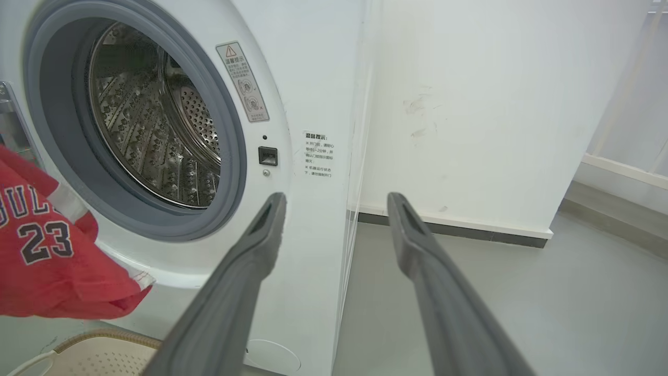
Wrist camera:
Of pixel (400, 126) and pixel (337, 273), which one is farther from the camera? Pixel (400, 126).
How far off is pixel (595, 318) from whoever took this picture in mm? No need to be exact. 664 mm.
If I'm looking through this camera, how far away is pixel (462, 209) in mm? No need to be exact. 907 mm.
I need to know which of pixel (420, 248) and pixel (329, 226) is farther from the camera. Pixel (329, 226).
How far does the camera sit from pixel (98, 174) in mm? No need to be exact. 428 mm.
